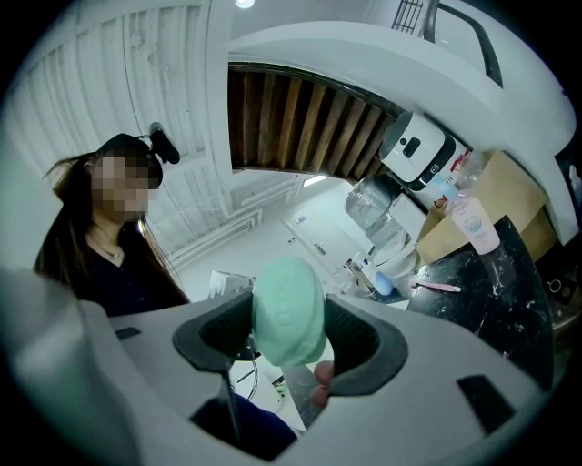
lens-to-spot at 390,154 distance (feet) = 3
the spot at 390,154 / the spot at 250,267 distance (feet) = 8
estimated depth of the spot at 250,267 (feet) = 8
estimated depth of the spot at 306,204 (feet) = 11
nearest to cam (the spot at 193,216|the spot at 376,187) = spot at 376,187
